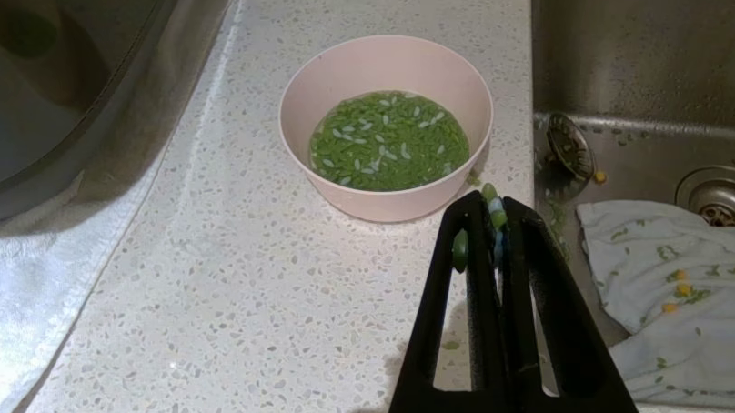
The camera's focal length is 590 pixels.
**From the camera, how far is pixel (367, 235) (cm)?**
Approx. 34.5 cm.

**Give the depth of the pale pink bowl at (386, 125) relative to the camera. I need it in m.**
Approx. 0.378 m.

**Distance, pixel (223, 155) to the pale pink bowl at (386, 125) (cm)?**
Approx. 10.4 cm.

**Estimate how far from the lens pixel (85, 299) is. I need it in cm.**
Approx. 33.6 cm.

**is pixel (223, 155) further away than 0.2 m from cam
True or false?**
True.

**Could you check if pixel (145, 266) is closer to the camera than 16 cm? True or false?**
False.

